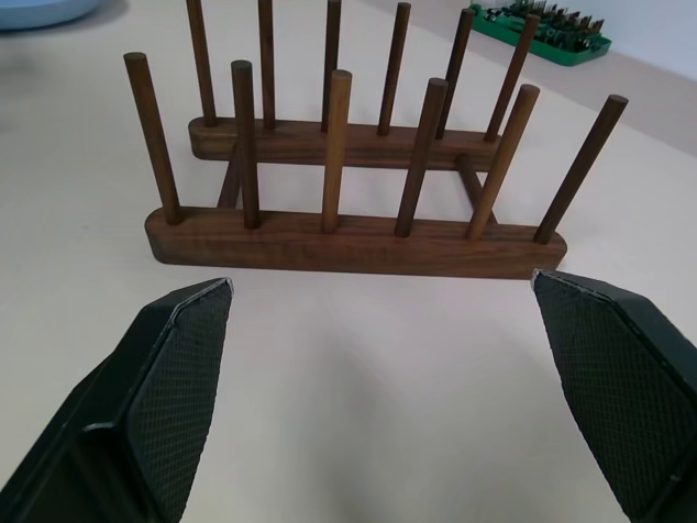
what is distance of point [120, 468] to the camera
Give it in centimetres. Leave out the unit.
5.7
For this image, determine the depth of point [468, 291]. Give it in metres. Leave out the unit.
0.221
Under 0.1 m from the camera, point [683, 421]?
Yes.
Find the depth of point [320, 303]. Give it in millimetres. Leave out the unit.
206
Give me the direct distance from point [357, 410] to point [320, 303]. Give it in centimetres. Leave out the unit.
5.9
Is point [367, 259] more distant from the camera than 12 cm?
Yes.
